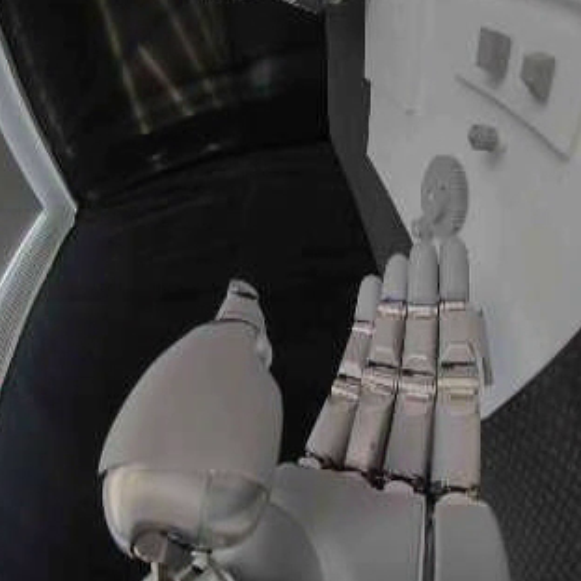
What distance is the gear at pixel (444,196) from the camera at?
18.9 cm

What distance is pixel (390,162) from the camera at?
30.0 cm

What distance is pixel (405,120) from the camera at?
24.3 cm

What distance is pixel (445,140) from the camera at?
18.6 cm

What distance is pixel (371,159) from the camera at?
36.0 cm

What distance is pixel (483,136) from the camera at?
11.9 cm

